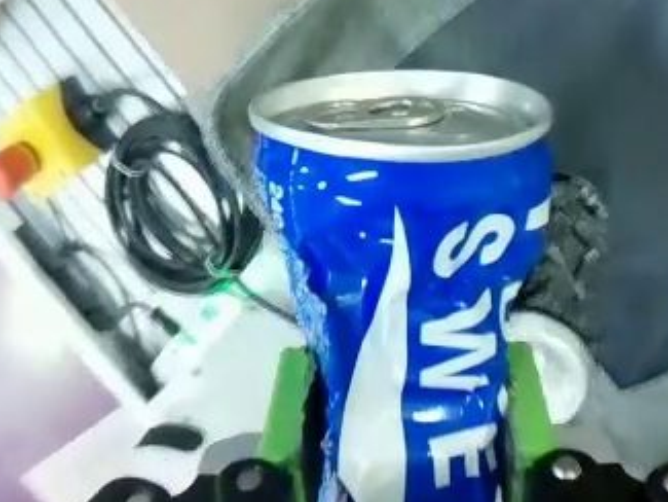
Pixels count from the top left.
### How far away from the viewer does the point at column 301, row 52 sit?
Around 29.3 cm.

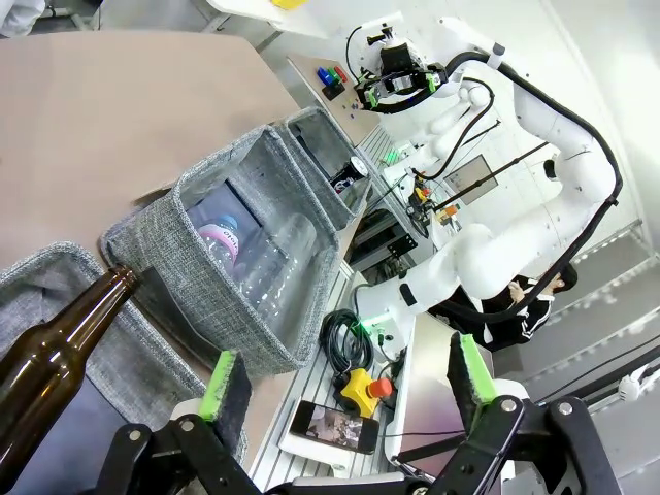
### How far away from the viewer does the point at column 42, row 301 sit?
Around 24.3 cm.

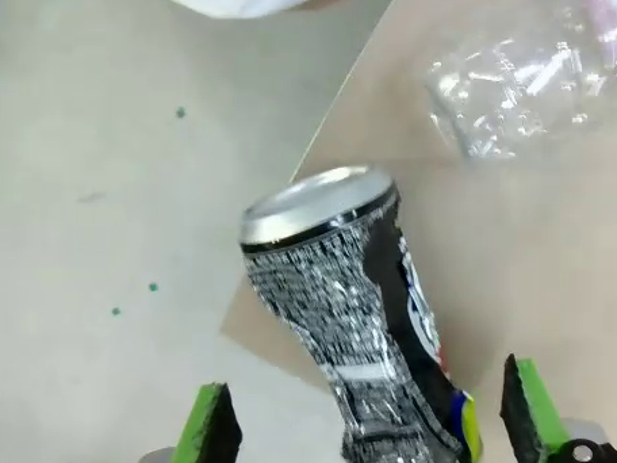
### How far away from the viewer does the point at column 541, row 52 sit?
Around 15.5 cm.

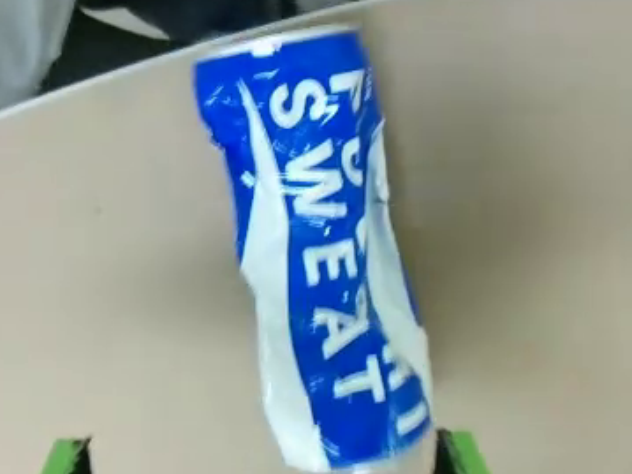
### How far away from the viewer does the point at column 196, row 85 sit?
Around 17.1 cm.

